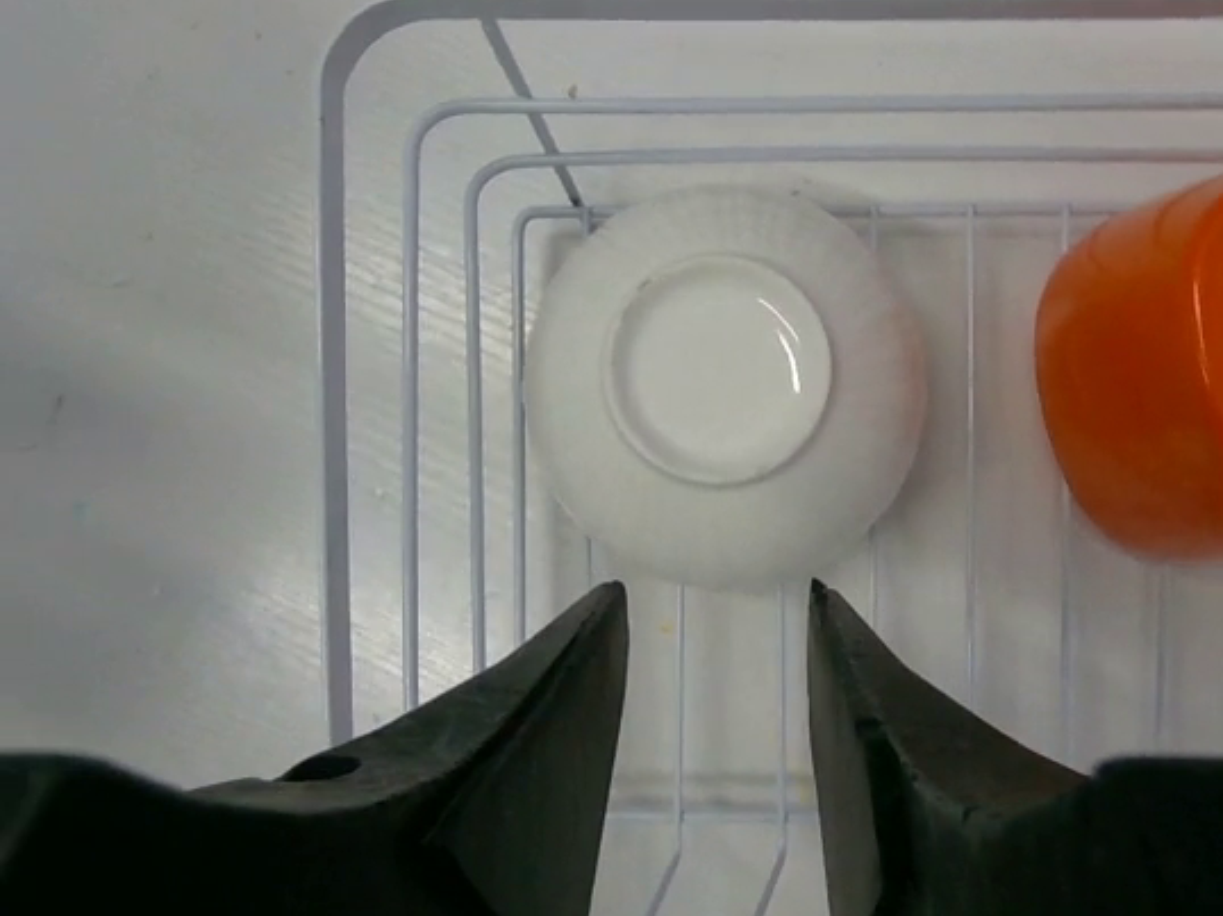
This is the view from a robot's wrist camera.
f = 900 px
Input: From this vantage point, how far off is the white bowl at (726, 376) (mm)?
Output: Around 214 millimetres.
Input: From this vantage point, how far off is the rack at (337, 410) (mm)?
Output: Around 194 millimetres.
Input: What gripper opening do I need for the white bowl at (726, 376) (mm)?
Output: Around 103 millimetres.
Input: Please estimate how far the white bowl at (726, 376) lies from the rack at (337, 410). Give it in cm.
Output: Around 8.7 centimetres.
